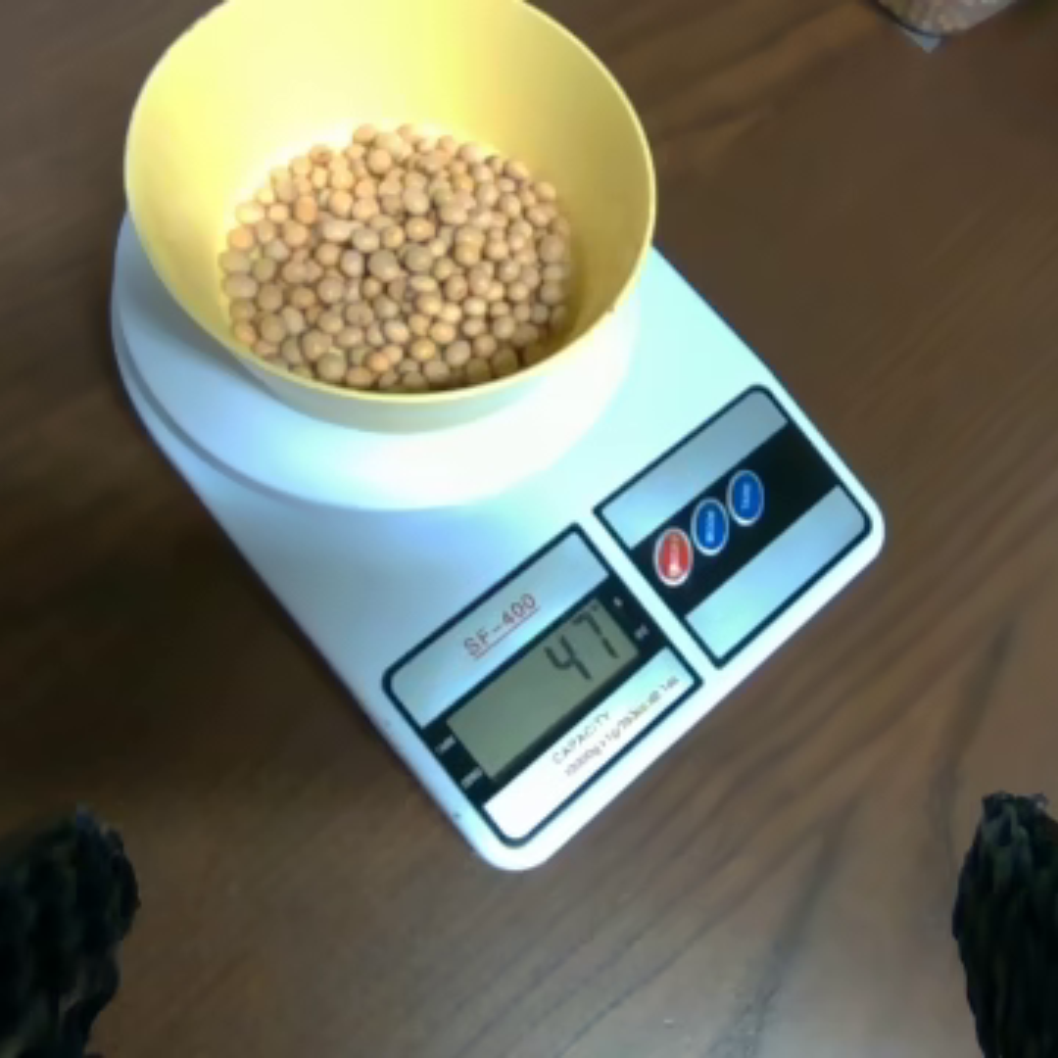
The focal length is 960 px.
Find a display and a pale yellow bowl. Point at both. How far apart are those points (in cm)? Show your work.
Display: pixel (583, 650), depth ≈ 25.5 cm
Pale yellow bowl: pixel (283, 72), depth ≈ 24.3 cm
Offset across the image ≈ 16.8 cm
Depth offset = 25.5 − 24.3 = 1.2 cm
Straight-line distance = √(offset across the image² + depth offset²) = √(16.8² + 1.2²) = 16.8 cm
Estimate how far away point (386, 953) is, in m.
0.239
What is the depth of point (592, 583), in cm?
25.9
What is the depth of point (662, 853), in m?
0.258
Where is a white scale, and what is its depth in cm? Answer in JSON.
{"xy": [542, 568], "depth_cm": 25.7}
